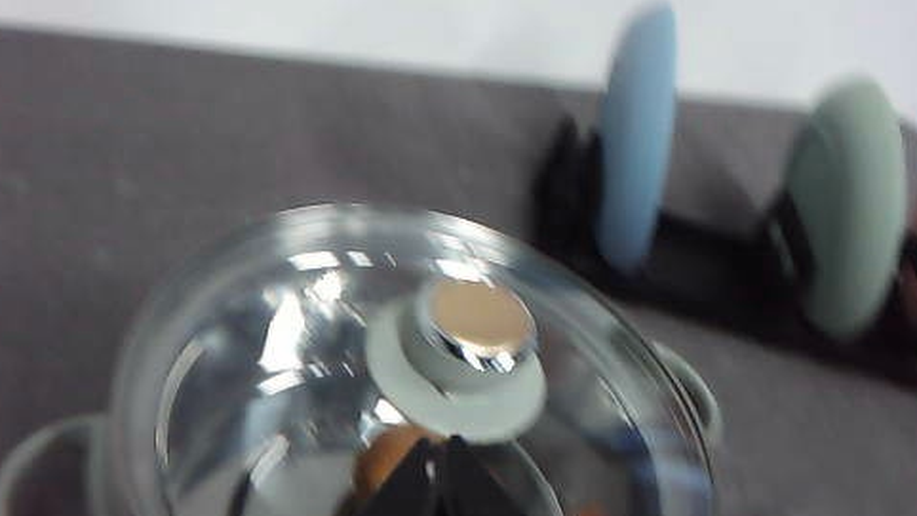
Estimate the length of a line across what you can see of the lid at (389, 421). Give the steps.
Actual size ≈ 24.3 cm
Opposite edges: (111, 421), (695, 421)
Size in the image = 695 − 111 = 584 px
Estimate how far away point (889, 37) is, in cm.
102.7
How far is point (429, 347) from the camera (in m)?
0.304
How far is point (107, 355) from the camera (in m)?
0.493
